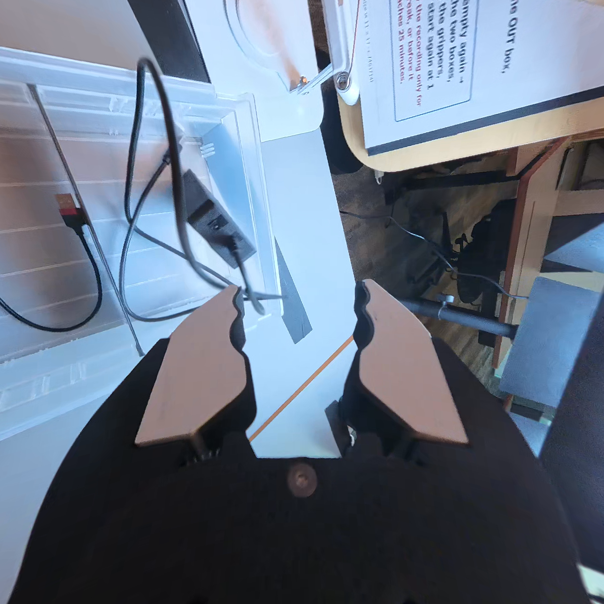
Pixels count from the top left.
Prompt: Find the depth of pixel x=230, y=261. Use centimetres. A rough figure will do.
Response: 24 cm

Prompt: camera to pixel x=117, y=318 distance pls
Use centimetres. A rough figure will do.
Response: 28 cm

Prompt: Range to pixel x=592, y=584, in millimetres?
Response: 142 mm

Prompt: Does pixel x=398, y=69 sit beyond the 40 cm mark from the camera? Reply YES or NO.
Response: NO

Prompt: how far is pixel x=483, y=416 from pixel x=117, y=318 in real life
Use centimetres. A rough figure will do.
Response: 33 cm

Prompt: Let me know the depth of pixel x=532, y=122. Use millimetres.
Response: 182 mm

